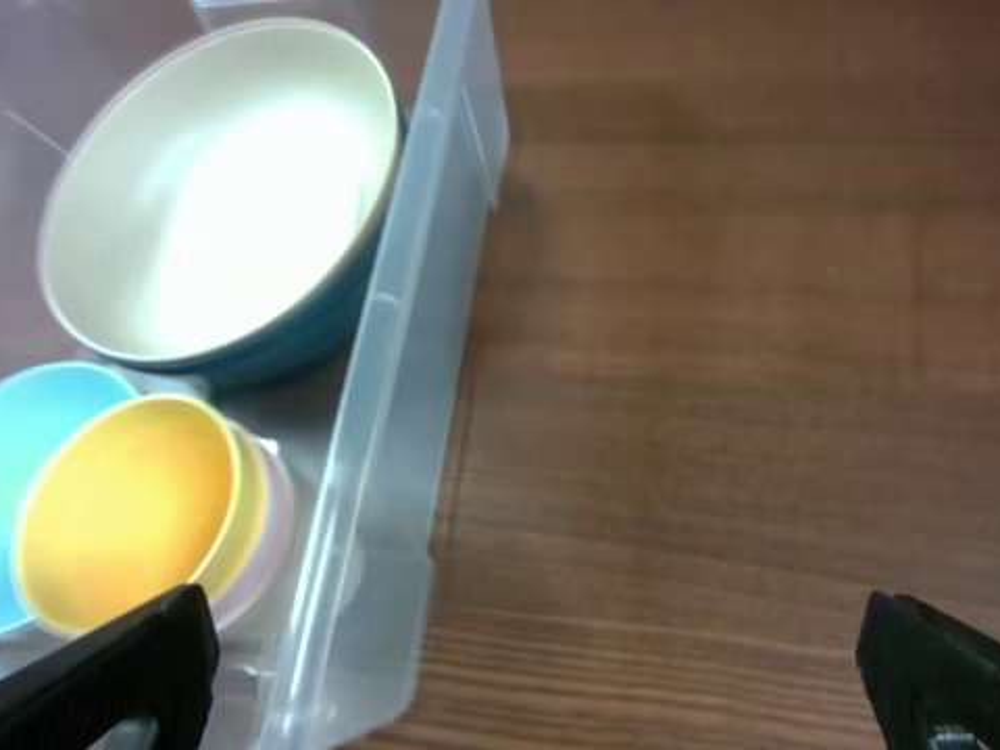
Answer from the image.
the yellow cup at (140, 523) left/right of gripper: left
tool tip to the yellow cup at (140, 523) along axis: 4.3 in
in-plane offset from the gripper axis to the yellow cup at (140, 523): 5.4 in to the left, 2.6 in down
